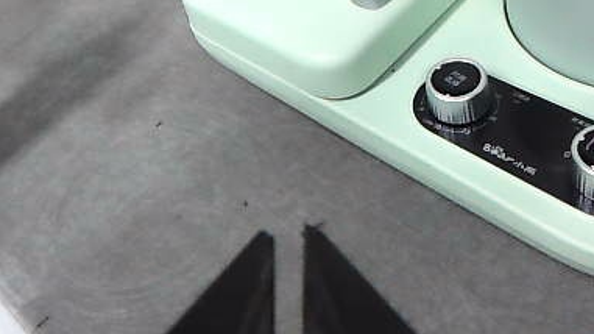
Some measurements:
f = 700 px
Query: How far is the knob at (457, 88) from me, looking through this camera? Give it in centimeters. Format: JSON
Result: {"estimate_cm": 37.9}
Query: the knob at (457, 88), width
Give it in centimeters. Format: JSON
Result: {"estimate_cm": 3.3}
